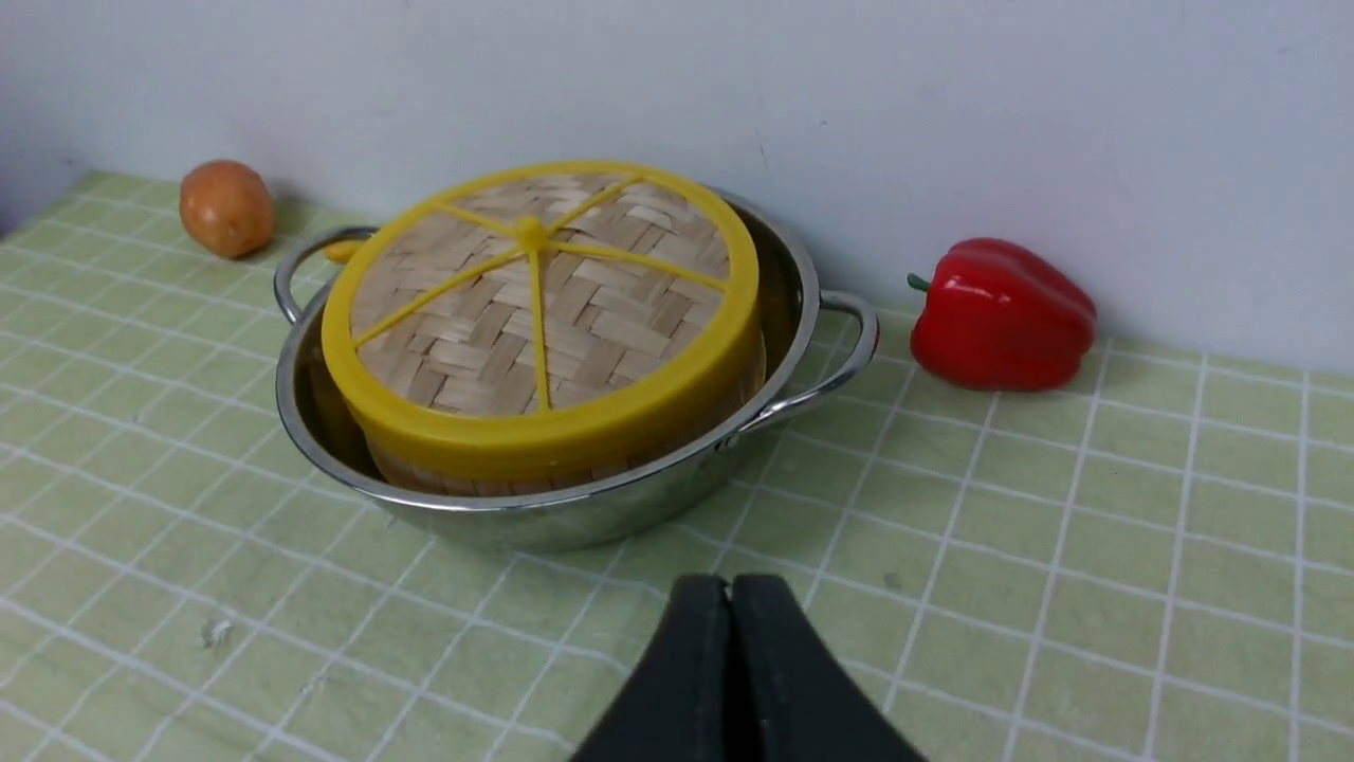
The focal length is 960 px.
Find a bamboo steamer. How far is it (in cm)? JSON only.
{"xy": [543, 334], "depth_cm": 45.3}
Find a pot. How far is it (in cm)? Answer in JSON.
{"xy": [575, 516], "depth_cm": 41.7}
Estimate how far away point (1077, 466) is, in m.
0.476
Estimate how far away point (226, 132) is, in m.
0.738
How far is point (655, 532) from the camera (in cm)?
47.8
